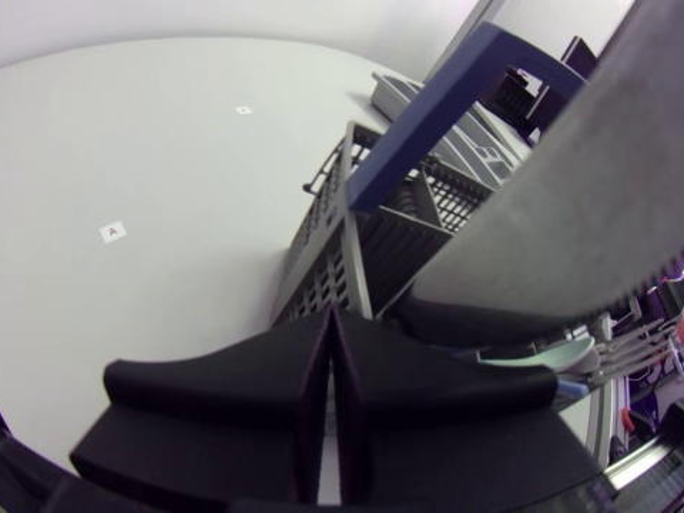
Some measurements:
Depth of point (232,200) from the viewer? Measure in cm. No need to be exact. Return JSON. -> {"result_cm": 26}
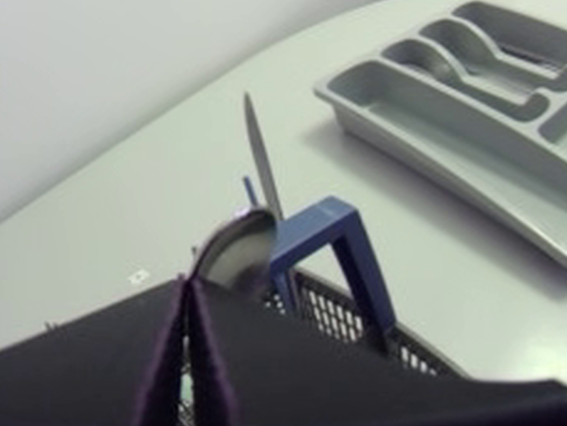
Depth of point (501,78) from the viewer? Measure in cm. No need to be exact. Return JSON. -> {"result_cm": 63}
